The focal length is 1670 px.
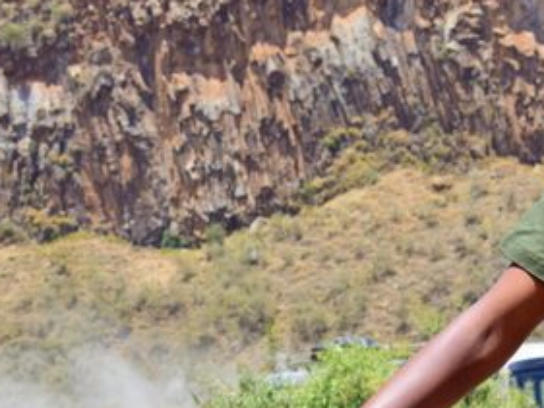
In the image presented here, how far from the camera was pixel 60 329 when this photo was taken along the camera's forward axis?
58.4m

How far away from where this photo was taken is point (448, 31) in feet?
220

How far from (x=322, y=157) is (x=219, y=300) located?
959 cm

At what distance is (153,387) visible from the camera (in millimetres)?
55184

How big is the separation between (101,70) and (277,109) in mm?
7074

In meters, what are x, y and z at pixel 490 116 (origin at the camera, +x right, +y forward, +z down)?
(8.63, 65.92, -3.47)

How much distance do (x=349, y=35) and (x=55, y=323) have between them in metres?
17.4

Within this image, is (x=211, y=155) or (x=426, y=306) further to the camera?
(x=211, y=155)

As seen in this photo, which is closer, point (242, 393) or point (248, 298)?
point (242, 393)

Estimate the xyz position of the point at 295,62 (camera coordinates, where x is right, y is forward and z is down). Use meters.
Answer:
(0.95, 67.81, -5.67)

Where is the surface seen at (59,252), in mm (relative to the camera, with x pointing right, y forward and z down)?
(-8011, 64754, 1857)

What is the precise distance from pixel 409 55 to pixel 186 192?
412 inches

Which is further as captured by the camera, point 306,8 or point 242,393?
point 306,8

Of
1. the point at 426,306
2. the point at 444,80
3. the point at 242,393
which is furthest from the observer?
the point at 444,80

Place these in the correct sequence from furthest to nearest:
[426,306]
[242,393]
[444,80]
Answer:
[444,80] > [426,306] > [242,393]

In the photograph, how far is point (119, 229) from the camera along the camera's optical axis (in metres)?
66.9

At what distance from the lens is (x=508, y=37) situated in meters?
66.9

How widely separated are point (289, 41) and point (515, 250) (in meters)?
65.2

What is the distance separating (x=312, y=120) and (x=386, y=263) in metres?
9.82

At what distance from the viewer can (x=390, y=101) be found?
66.9 m

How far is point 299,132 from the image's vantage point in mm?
67164

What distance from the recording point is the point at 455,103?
218 feet

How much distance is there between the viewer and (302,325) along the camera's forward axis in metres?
56.7
